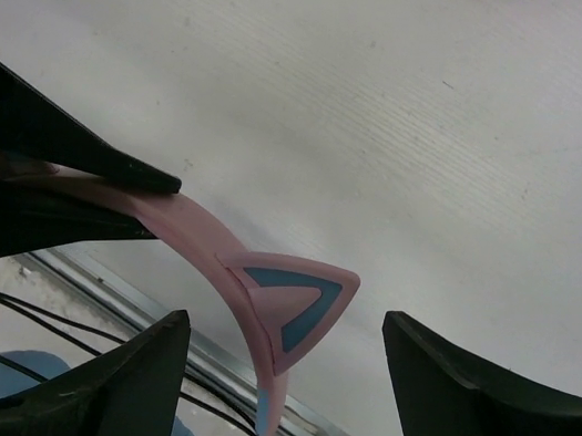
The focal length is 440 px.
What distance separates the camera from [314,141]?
333 millimetres

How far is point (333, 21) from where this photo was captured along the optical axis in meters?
0.322

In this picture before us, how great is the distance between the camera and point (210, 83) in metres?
0.340

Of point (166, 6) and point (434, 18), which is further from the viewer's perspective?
point (166, 6)

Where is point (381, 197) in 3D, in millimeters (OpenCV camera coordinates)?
(68, -15, 329)

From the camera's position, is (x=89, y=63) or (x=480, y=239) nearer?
(x=480, y=239)

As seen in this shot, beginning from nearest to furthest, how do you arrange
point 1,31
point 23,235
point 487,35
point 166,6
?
1. point 23,235
2. point 487,35
3. point 166,6
4. point 1,31

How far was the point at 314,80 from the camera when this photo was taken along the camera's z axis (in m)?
0.328

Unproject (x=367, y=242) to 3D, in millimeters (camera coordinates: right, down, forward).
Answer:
(59, 19, 334)

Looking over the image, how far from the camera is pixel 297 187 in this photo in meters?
0.338

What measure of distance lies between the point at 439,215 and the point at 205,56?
0.703 ft

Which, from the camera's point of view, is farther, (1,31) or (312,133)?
(1,31)

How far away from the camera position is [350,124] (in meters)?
0.327

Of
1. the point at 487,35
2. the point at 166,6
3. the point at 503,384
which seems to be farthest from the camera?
the point at 166,6

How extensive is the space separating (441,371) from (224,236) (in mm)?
97

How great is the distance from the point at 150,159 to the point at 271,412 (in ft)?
0.813

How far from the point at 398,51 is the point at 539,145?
0.395 ft

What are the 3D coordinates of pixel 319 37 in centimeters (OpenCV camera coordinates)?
(2.1, -13.3, 32.4)

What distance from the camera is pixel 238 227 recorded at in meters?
0.349

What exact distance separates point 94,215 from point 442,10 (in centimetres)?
28.0

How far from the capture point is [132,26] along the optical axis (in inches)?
13.60

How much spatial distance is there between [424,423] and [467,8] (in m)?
0.296

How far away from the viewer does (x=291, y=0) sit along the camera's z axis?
12.79 inches
